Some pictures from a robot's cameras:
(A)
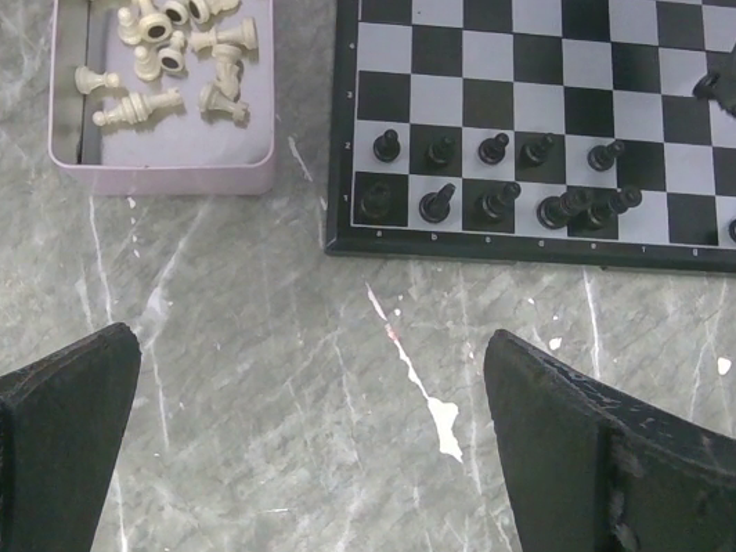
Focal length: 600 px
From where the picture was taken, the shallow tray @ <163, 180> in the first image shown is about 31.9 cm away.
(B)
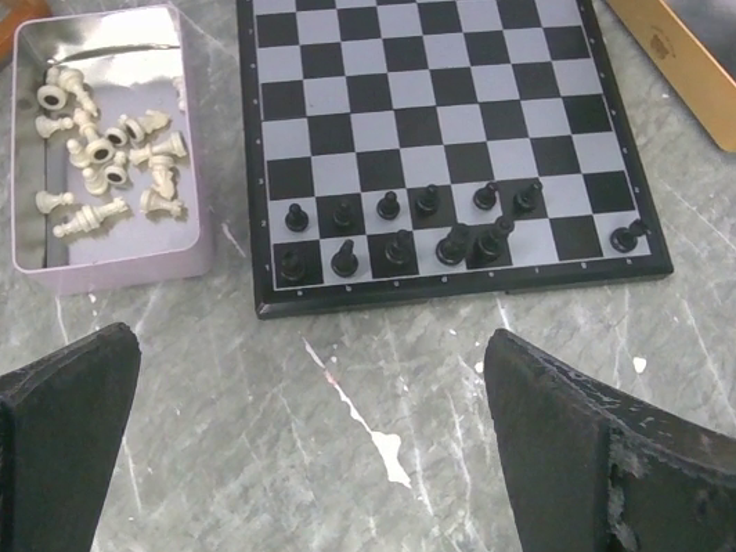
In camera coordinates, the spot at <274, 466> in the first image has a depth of 33.0 cm.
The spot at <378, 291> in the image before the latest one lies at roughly 35.3 cm from the camera.
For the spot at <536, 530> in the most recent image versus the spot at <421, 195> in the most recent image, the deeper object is the spot at <421, 195> in the most recent image.
